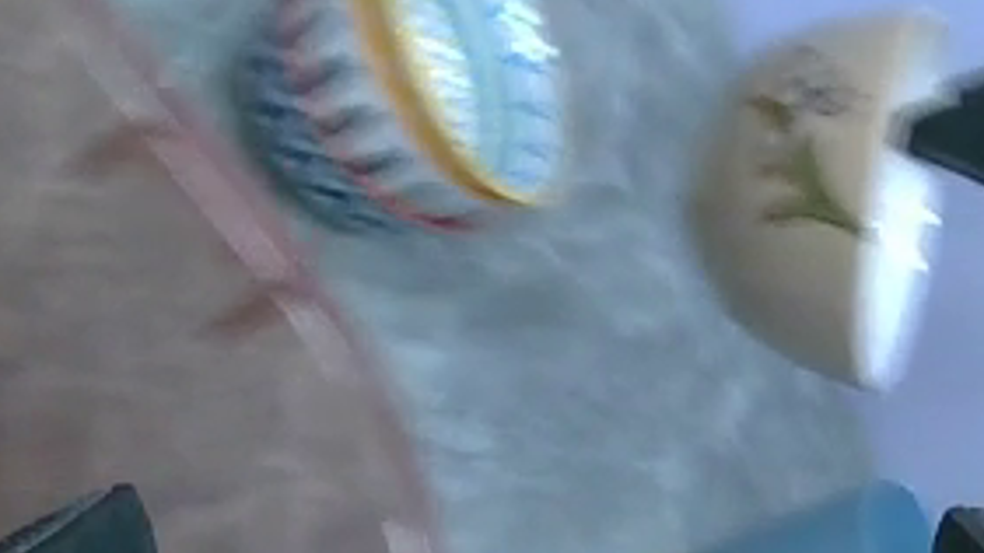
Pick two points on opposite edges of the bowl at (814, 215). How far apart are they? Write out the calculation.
Real size ~ 9.9 cm
Edge pixels: (812, 368), (819, 25)
Size in the image = sqrt((819 - 812)**2 + (368 - 25)**2) = 343 px
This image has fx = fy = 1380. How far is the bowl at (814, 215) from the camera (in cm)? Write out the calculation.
Depth = focal length * real size / size in the image = 1380 * 9.9 / 343 = 39.8 cm
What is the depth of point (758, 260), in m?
0.390
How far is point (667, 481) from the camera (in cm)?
66.3
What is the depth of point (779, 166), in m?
0.382
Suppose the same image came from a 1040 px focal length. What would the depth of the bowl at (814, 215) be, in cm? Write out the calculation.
Depth = focal length * real size / size in the image = 1040 * 9.9 / 343 = 30.0 cm
